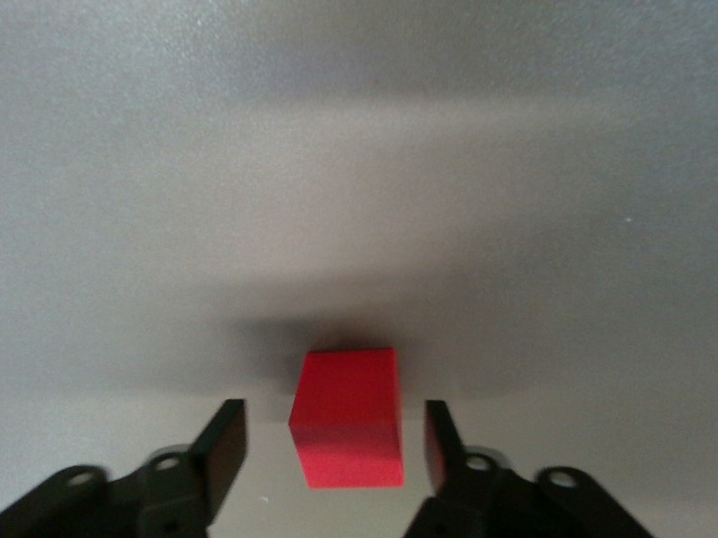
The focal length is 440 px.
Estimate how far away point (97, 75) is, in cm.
12.2
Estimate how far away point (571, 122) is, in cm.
11.9
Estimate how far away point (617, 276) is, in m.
0.14
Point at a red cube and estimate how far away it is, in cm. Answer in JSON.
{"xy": [349, 417], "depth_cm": 13.5}
